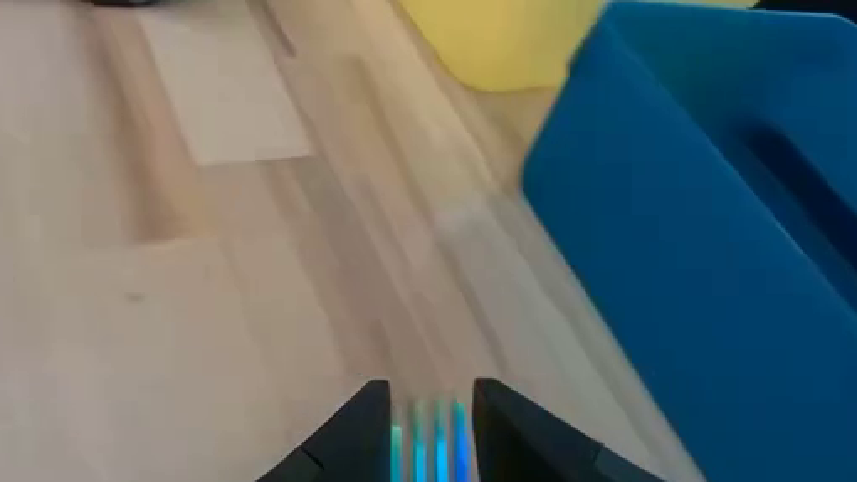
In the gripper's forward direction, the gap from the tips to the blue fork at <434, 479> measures 1.9 centimeters.
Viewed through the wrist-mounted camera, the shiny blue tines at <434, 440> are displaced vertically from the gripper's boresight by 3.2 centimeters down.
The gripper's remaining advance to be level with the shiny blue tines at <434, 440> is 3.1 centimeters.
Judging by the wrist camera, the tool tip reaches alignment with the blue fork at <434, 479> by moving down.
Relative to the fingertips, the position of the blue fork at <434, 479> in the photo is lower.
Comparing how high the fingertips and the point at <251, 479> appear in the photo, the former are higher.
